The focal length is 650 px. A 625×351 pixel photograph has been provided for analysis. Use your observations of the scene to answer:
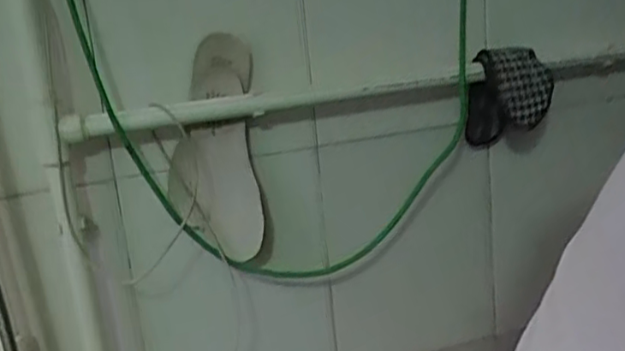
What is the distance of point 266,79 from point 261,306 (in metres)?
0.290

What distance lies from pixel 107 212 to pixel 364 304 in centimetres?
36.8

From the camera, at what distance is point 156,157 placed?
737 mm

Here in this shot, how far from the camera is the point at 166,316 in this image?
2.646 ft

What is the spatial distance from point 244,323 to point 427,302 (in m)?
0.275

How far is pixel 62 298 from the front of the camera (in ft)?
2.519

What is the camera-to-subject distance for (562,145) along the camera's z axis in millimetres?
983

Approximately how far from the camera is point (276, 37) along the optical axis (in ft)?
2.585

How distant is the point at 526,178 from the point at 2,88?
2.275 ft

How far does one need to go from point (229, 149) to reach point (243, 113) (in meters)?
0.064

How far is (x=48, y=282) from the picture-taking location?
75.1cm

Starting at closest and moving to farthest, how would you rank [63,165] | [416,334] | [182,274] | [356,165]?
[63,165]
[182,274]
[356,165]
[416,334]

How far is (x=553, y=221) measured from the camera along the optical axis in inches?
40.39

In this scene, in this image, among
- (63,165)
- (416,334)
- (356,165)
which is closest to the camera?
(63,165)

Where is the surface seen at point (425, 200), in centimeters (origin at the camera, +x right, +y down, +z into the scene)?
(15.1, 3.4, 86.9)

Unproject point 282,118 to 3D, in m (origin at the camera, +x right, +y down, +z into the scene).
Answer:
(-0.036, -0.068, 0.780)

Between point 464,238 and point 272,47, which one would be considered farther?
point 464,238

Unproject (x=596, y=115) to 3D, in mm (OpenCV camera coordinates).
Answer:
(445, -95, 1021)

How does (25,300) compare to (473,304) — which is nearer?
(25,300)

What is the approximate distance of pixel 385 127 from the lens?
2.812ft

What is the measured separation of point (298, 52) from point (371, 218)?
0.820 feet

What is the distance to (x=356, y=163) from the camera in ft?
2.802

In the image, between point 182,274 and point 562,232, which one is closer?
point 182,274
